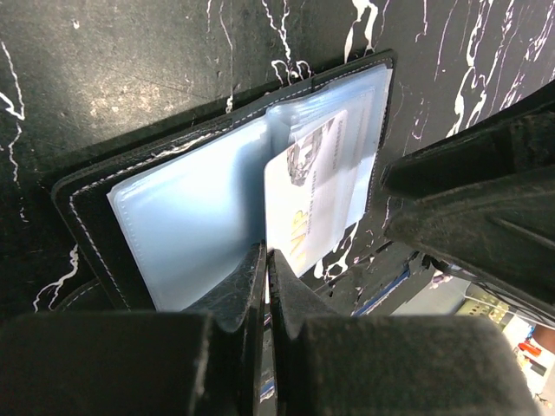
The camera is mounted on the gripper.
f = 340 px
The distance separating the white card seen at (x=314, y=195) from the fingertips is 34 millimeters.
